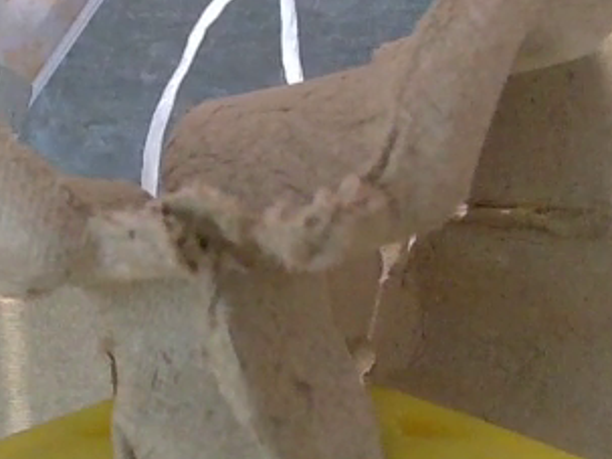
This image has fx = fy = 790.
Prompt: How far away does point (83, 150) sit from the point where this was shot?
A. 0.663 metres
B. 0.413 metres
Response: A

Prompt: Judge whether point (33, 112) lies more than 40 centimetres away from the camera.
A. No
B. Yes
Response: B

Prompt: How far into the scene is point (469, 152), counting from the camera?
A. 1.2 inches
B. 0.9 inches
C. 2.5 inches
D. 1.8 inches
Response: C

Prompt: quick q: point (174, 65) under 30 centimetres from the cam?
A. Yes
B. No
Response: B

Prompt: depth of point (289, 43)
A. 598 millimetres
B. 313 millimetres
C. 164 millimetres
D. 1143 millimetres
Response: A

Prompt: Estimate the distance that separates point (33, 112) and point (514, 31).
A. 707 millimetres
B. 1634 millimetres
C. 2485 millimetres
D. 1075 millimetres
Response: A

